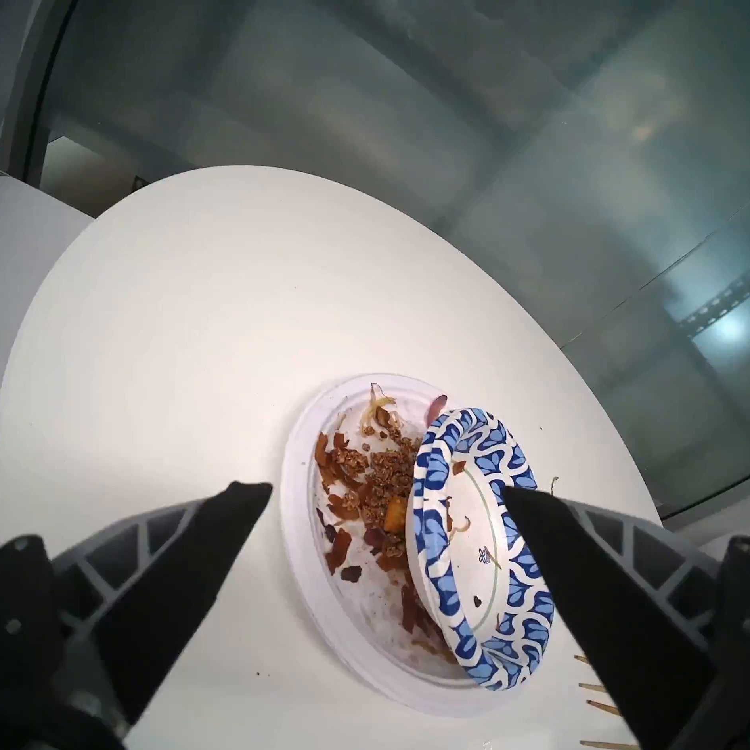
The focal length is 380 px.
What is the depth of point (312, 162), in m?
0.768
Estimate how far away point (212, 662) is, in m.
0.164
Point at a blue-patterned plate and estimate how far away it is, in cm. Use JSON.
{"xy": [484, 591], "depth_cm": 28.3}
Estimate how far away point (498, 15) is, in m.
0.551
